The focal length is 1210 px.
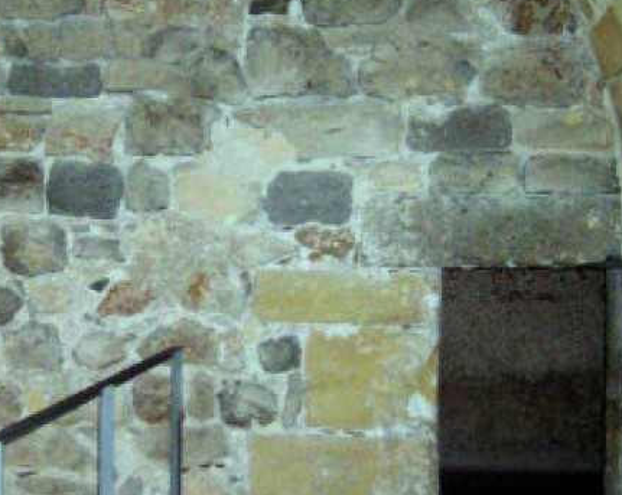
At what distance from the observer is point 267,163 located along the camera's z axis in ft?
12.3

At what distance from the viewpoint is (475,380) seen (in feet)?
21.8

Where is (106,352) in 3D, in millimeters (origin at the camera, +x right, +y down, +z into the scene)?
(-643, 331, 3786)

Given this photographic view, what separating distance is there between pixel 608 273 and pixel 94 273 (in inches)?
66.8

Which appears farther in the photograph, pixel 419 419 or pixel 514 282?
pixel 514 282

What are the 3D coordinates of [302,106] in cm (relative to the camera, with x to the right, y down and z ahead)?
(-3, -44, 374)

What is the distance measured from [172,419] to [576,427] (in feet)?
11.9

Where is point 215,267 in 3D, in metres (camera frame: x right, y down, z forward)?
(-0.29, 0.06, 3.75)

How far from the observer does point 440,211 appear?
12.2ft

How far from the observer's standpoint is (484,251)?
3731 mm

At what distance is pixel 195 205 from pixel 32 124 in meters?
0.58

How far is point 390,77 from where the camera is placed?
3.73 metres

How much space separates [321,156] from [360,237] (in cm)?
27

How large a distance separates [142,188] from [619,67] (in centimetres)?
145

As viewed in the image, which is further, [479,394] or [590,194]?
[479,394]

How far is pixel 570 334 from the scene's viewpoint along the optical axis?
6565 mm

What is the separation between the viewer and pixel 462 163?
373cm

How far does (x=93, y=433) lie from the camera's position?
379cm

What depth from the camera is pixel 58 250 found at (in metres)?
3.78

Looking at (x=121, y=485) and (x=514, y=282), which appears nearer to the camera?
(x=121, y=485)

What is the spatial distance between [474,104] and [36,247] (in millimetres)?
1426
